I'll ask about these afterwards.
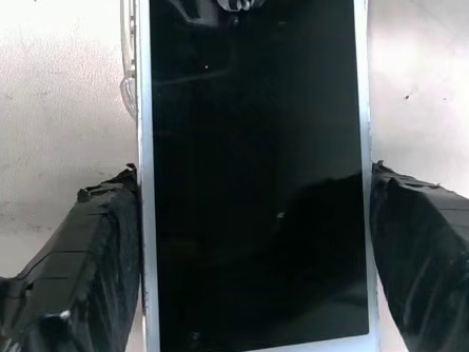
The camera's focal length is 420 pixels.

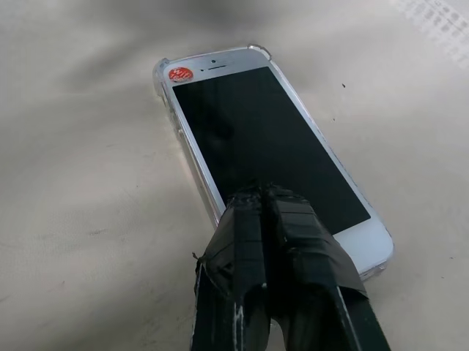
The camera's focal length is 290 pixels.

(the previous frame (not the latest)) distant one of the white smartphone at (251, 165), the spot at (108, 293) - The white smartphone at (251, 165).
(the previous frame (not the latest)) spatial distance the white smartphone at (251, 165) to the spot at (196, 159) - 0.013 m.
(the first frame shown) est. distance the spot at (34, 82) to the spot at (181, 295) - 0.058 m.
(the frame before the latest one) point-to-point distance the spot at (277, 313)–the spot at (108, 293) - 0.041 m.
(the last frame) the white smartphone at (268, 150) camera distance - 0.120 m.
